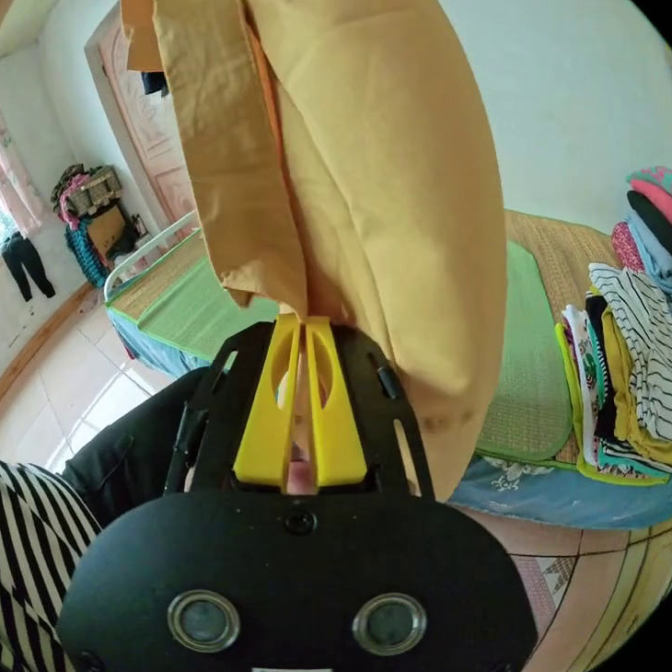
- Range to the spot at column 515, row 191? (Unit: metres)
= 1.06
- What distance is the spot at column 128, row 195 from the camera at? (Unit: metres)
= 2.19
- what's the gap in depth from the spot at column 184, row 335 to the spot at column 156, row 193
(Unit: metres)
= 1.44
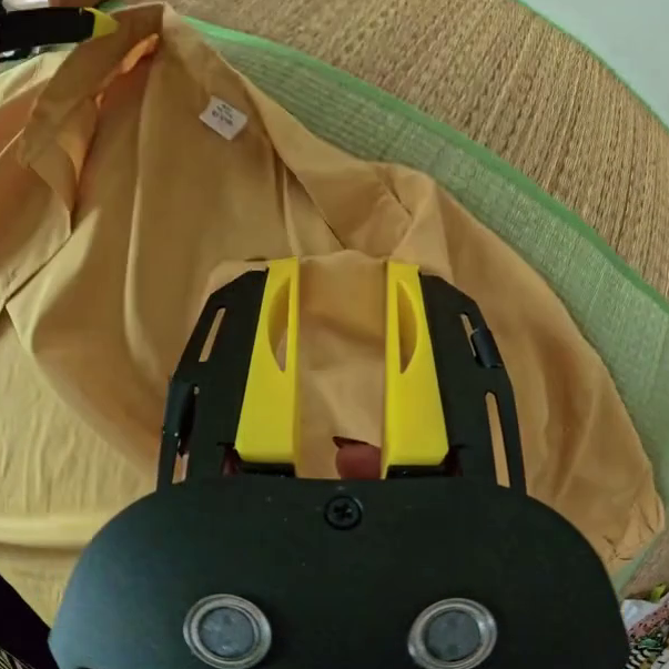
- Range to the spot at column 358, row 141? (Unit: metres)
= 0.31
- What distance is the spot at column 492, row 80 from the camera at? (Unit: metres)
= 0.29
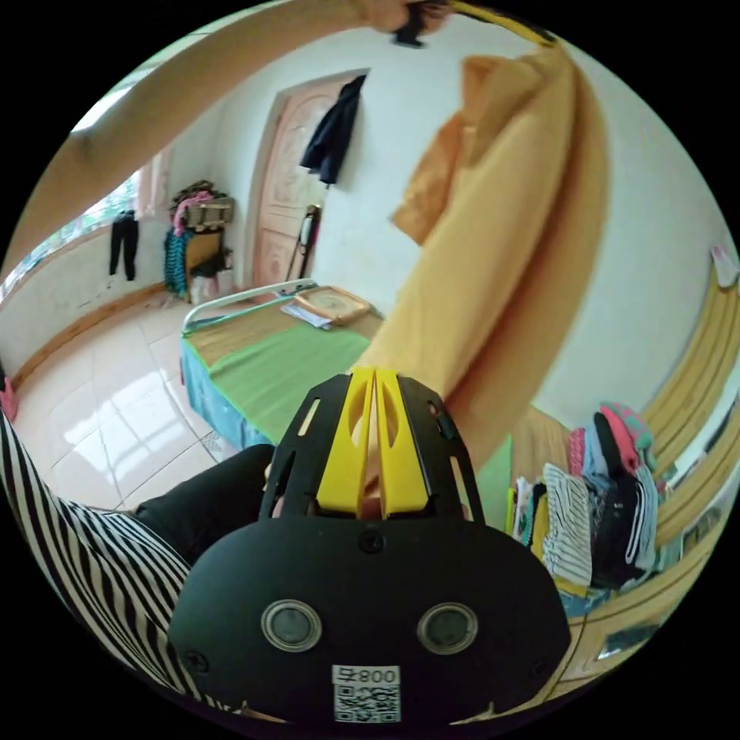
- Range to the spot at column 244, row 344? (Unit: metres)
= 1.07
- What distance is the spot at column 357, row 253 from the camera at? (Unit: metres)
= 1.57
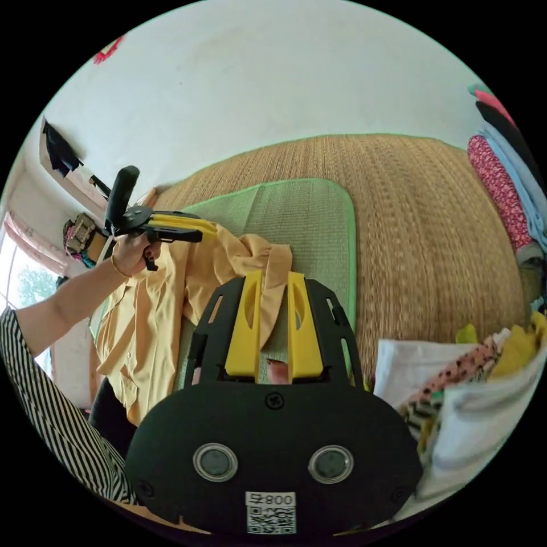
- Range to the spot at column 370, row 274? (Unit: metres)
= 0.26
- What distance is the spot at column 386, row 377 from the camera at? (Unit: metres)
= 0.16
